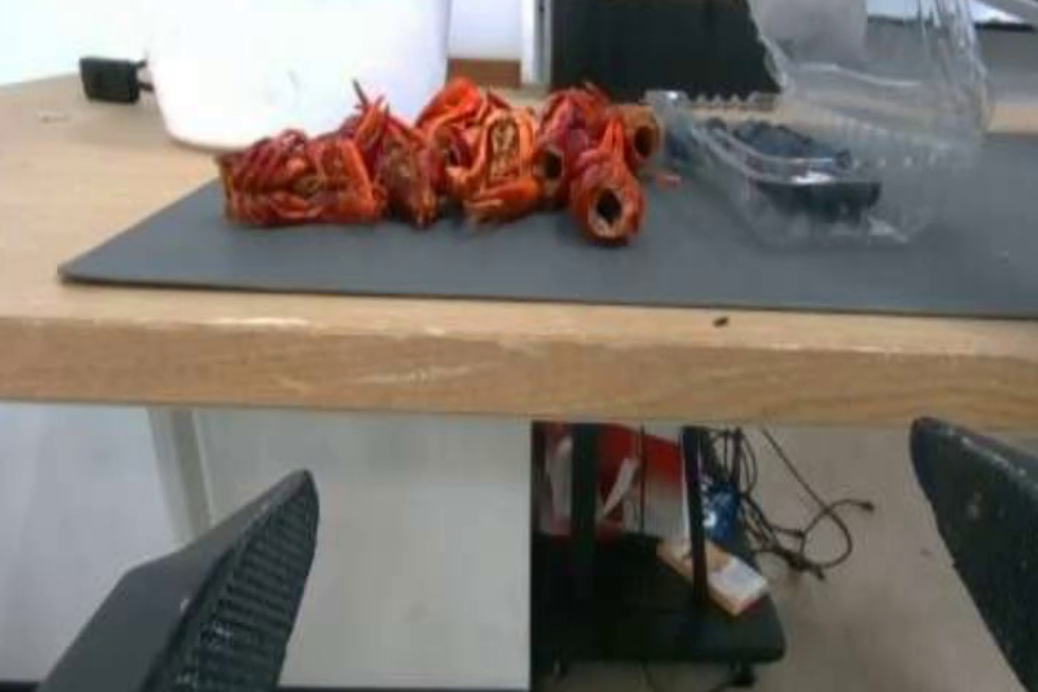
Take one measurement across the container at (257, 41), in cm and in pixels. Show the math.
Real size ≈ 18.3 cm
Edges: (146, 41), (447, 41)
Size in pixels = 447 - 146 = 301 px
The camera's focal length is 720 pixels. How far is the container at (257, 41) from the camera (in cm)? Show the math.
Depth = focal length * real size / size in pixels = 720 * 18.3 / 301 = 43.8 cm
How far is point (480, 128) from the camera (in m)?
0.367
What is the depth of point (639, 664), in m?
1.302
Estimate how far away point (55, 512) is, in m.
1.085
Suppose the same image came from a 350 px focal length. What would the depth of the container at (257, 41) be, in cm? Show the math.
Depth = focal length * real size / size in pixels = 350 * 18.3 / 301 = 21.3 cm
